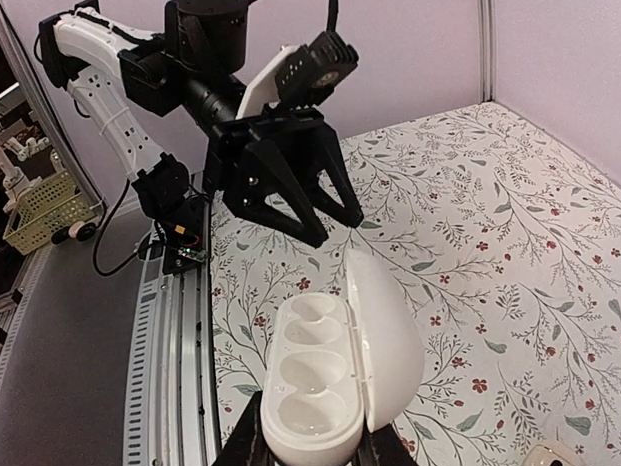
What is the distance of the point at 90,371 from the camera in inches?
16.00

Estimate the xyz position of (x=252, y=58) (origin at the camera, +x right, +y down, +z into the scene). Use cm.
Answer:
(-11.8, -35.4, 62.5)

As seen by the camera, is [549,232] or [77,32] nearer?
[77,32]

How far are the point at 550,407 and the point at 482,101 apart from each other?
788 millimetres

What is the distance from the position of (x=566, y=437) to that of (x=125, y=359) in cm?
54.5

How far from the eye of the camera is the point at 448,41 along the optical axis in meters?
0.676

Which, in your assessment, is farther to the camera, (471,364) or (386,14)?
(386,14)

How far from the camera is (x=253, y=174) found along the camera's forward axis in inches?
8.80

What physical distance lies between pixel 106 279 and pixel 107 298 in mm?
55

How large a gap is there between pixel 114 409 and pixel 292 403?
16.82 inches

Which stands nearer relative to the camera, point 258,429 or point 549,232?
point 258,429

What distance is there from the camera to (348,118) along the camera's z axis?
0.757 m

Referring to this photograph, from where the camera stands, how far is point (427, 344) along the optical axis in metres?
0.347

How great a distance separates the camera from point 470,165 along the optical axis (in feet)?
1.829

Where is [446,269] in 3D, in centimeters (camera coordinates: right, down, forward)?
(17.5, 4.7, 41.4)

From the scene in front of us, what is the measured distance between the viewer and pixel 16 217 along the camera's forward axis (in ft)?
2.395

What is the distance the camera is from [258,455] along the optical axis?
6.6cm
